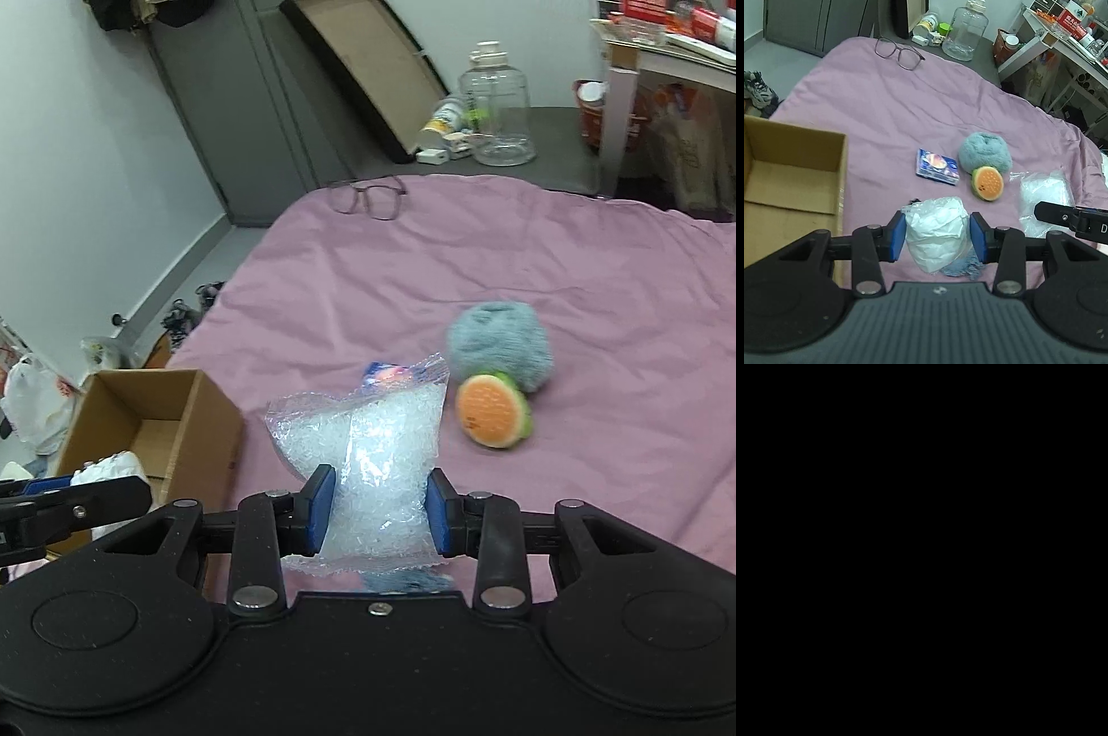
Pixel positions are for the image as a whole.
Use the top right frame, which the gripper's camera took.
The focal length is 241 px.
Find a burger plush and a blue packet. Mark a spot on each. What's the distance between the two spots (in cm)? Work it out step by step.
Burger plush: at (988, 184), depth ~ 39.4 cm
Blue packet: at (937, 167), depth ~ 39.9 cm
Difference in the image plane ~ 9.0 cm
Depth difference = 39.9 - 39.4 = 0.5 cm
Total distance = sqrt(difference in the image plane**2 + depth difference**2) = sqrt(9.0**2 + 0.5**2) = 9.0 cm
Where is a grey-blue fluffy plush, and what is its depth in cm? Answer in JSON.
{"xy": [985, 151], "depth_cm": 40.2}
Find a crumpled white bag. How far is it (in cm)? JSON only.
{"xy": [937, 230], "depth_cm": 12.9}
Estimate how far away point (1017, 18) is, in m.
0.898
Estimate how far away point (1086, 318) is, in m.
0.042
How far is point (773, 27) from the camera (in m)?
1.065
